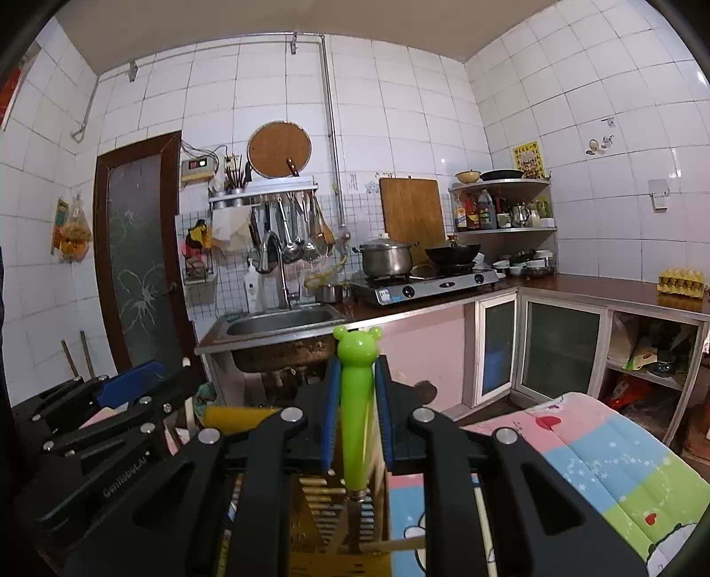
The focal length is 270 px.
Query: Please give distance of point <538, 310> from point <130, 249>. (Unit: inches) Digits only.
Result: 88.5
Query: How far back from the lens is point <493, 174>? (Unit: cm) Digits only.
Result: 151.8
